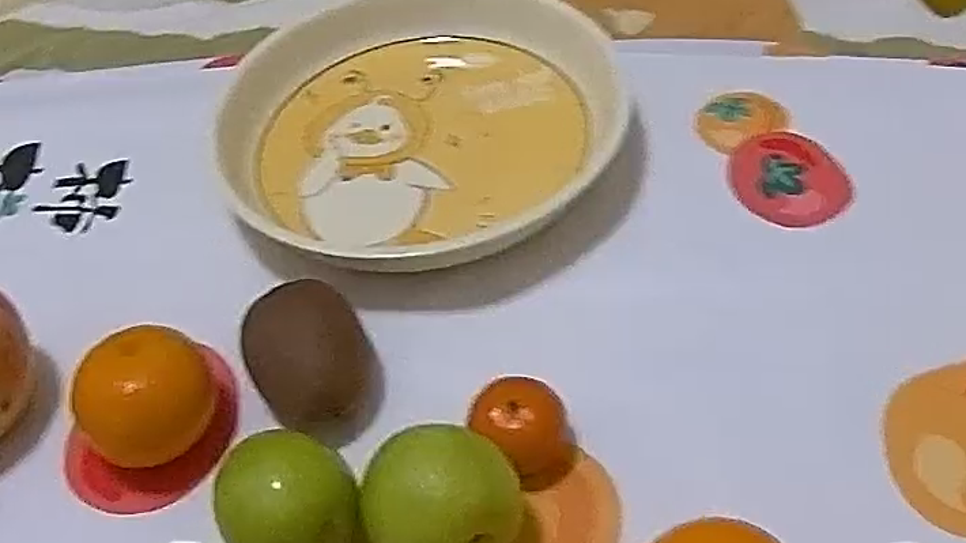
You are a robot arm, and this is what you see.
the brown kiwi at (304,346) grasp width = 4.7 cm
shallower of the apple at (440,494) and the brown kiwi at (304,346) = the apple
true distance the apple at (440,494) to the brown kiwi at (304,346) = 9.2 cm
